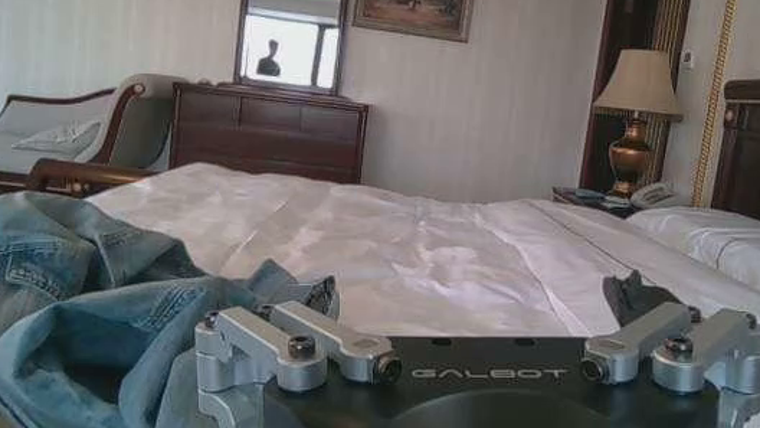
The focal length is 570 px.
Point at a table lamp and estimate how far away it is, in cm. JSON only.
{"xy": [639, 88], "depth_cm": 266.4}
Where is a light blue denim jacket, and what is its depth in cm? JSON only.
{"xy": [95, 420], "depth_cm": 41.3}
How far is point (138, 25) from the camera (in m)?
3.707
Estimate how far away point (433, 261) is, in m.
1.249
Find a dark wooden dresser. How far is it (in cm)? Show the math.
Pixel: (236, 126)
Opposite edges: (175, 123), (362, 140)
Apparent span = √((362 - 175)² + (140 - 123)²) = 188 px
Real span ≈ 112.3 cm
Distance = focal length × real span / apparent span = 570 × 112.3 / 188 = 340.5 cm
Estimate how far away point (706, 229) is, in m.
1.762
